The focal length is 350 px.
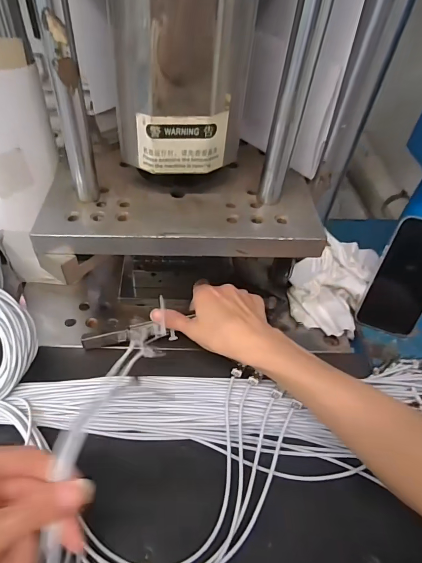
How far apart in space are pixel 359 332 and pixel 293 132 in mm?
294

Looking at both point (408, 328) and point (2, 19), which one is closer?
point (2, 19)

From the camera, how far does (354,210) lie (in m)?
1.40

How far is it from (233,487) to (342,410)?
5.04 inches

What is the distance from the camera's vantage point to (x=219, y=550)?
303 mm

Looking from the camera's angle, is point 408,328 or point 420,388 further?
point 408,328

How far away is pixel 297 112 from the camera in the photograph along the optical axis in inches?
13.16

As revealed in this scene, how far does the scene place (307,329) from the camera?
0.50 m

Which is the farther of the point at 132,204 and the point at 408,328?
the point at 408,328

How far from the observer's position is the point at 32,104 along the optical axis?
35.8cm

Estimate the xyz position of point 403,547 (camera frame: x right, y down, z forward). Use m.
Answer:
(0.182, 0.259, 0.341)

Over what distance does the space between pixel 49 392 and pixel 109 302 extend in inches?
6.60

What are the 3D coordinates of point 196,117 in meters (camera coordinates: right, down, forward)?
(-0.016, -0.138, 0.325)

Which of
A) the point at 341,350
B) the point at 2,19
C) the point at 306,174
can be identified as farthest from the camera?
the point at 341,350

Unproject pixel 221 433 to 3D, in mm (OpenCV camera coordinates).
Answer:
(9, 165, 367)

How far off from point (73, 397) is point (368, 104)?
0.43 metres

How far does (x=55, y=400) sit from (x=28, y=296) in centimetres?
19.5

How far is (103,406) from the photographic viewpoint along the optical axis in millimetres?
371

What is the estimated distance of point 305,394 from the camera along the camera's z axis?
1.127 ft

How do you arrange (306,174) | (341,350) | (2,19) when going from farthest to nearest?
(341,350) > (306,174) > (2,19)

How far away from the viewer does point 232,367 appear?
16.87 inches

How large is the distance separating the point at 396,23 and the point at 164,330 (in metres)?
0.36

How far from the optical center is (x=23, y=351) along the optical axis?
378 millimetres
